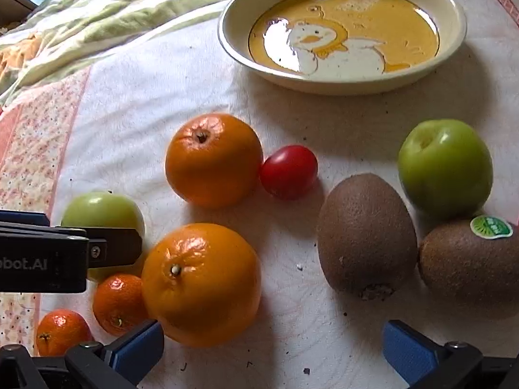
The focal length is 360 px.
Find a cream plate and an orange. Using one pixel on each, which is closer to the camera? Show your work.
Cream plate: pixel (337, 28), depth ≈ 25.9 cm
Orange: pixel (202, 280), depth ≈ 15.3 cm
Comparison: 15.3 < 25.9
Closer: orange
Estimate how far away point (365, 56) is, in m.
0.24
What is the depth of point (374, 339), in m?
0.17
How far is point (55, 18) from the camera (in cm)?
81.7
